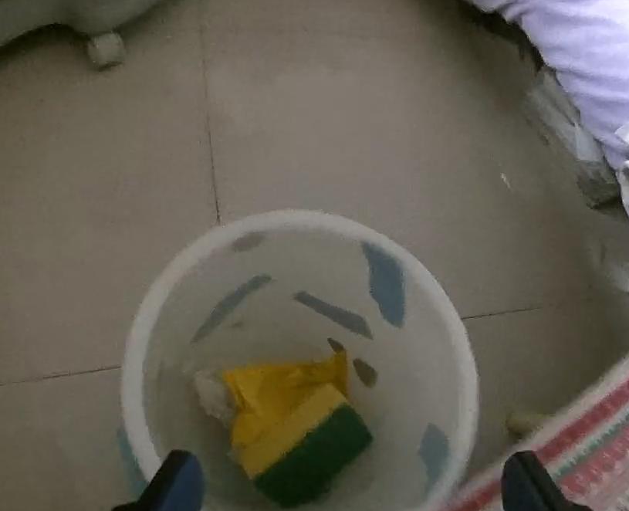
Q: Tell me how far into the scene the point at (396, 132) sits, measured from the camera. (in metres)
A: 0.738 metres.
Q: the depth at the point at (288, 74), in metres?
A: 0.747 metres.
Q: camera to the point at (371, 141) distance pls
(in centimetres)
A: 71.4 centimetres.
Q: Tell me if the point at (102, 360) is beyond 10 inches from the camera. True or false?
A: True.
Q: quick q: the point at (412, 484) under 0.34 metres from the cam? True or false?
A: True.
